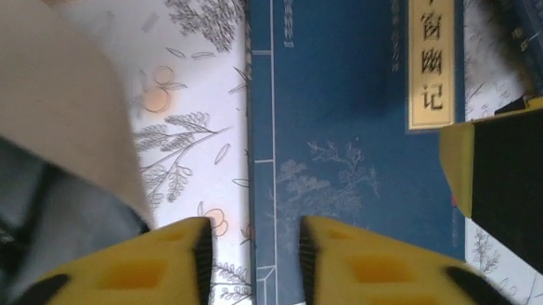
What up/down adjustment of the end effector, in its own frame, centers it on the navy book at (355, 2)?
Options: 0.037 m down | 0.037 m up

0.037 m up

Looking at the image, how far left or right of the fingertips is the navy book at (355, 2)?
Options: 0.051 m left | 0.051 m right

0.051 m right

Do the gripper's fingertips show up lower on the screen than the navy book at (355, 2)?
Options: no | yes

yes

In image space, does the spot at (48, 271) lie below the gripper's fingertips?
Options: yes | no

yes

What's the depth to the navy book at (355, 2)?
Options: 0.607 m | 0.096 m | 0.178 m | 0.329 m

0.178 m

